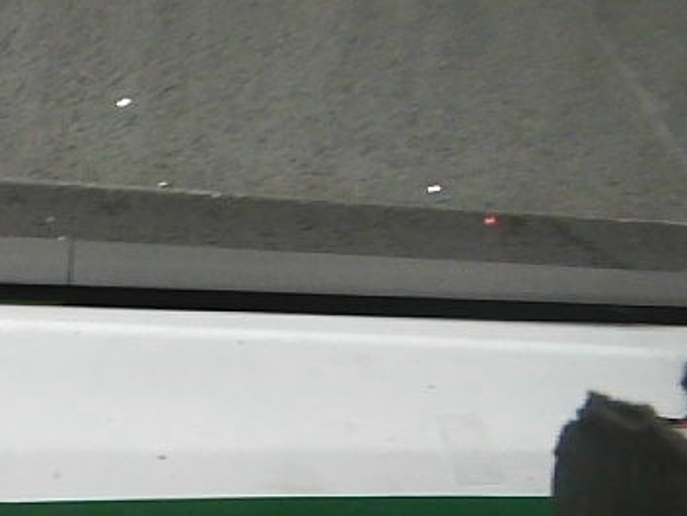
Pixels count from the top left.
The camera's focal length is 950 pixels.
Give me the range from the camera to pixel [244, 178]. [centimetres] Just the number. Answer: 52.4
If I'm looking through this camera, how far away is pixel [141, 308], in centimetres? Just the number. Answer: 56.3
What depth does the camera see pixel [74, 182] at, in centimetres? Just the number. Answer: 48.9
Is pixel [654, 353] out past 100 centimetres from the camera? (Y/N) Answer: N
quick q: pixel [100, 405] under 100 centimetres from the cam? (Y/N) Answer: Y
